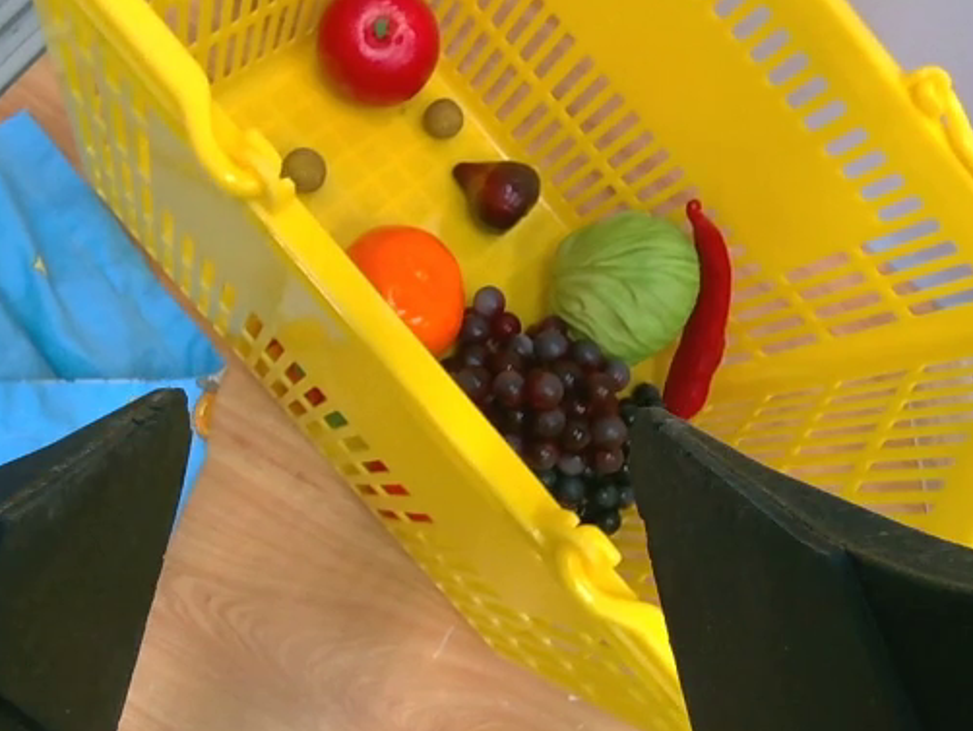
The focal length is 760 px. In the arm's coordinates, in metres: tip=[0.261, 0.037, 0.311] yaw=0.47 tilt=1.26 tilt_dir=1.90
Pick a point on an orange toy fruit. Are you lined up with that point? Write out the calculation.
Orange toy fruit: at (408, 264)
Going straight down, the gripper lands at: (195, 534)
Gap right in the image ≈ 0.092 m
Gap up in the image ≈ 0.147 m
Image right, in the arm's axes = (cos(yaw), sin(yaw)) = (cos(0.47), sin(0.47)) = (0.892, 0.453)
Image up, in the arm's axes = (-sin(yaw), cos(yaw)) = (-0.453, 0.892)
Move = gap right × image right + gap up × image up = 0.092 × (0.892, 0.453) + 0.147 × (-0.453, 0.892) = (0.015, 0.173) m
Target = tip + move = (0.261, 0.037) + (0.015, 0.173) = (0.276, 0.210) m
Distance to move = √(0.015² + 0.173²) = 0.174 m
Lined up (within 0.02 m)? 0.174 ≥ 0.02, so no
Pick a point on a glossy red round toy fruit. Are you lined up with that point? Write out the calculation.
Glossy red round toy fruit: at (378, 28)
Going straight down, the gripper lands at: (195, 534)
Gap right in the image ≈ 0.063 m
Gap up in the image ≈ 0.293 m
Image right, in the arm's axes = (cos(yaw), sin(yaw)) = (cos(0.47), sin(0.47)) = (0.892, 0.453)
Image up, in the arm's axes = (-sin(yaw), cos(yaw)) = (-0.453, 0.892)
Move = gap right × image right + gap up × image up = 0.063 × (0.892, 0.453) + 0.293 × (-0.453, 0.892) = (-0.077, 0.290) m
Target = tip + move = (0.261, 0.037) + (-0.077, 0.290) = (0.184, 0.327) m
Distance to move = √((-0.077)² + 0.290²) = 0.300 m
Lined up (within 0.02 m)? 0.300 ≥ 0.02, so no
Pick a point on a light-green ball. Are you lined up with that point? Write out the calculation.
Light-green ball: at (627, 268)
Going straight down, the gripper lands at: (195, 534)
Gap right in the image ≈ 0.224 m
Gap up in the image ≈ 0.160 m
Image right, in the arm's axes = (cos(yaw), sin(yaw)) = (cos(0.47), sin(0.47)) = (0.892, 0.453)
Image up, in the arm's axes = (-sin(yaw), cos(yaw)) = (-0.453, 0.892)
Move = gap right × image right + gap up × image up = 0.224 × (0.892, 0.453) + 0.160 × (-0.453, 0.892) = (0.127, 0.244) m
Target = tip + move = (0.261, 0.037) + (0.127, 0.244) = (0.388, 0.281) m
Distance to move = √(0.127² + 0.244²) = 0.275 m
Lined up (within 0.02 m)? 0.275 ≥ 0.02, so no
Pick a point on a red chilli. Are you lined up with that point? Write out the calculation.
Red chilli: at (700, 351)
Going straight down, the gripper lands at: (195, 534)
Gap right in the image ≈ 0.307 m
Gap up in the image ≈ 0.130 m
Image right, in the arm's axes = (cos(yaw), sin(yaw)) = (cos(0.47), sin(0.47)) = (0.892, 0.453)
Image up, in the arm's axes = (-sin(yaw), cos(yaw)) = (-0.453, 0.892)
Move = gap right × image right + gap up × image up = 0.307 × (0.892, 0.453) + 0.130 × (-0.453, 0.892) = (0.215, 0.255) m
Target = tip + move = (0.261, 0.037) + (0.215, 0.255) = (0.476, 0.292) m
Distance to move = √(0.215² + 0.255²) = 0.334 m
Lined up (within 0.02 m)? 0.334 ≥ 0.02, so no
